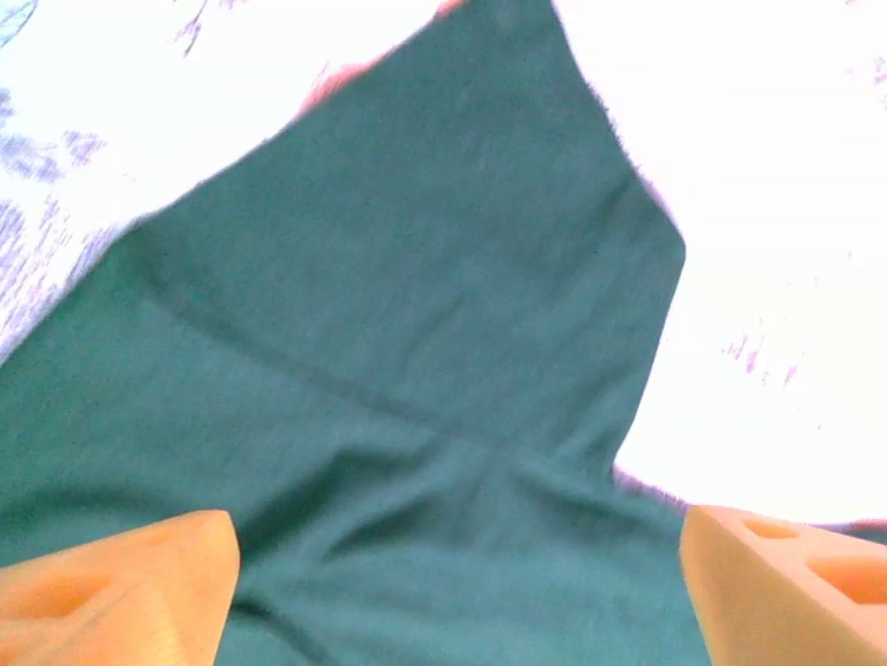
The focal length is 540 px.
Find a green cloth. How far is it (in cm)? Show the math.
Pixel: (377, 346)
Opposite edges: (36, 332), (660, 332)
Size in pixels = 660 - 36 = 624 px
Actual size ≈ 26.1 cm
Depth = focal length × actual size / size in pixels = 540 × 26.1 / 624 = 22.6 cm
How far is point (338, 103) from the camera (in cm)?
20.8
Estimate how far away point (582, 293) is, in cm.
24.3
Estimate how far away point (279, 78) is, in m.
0.202
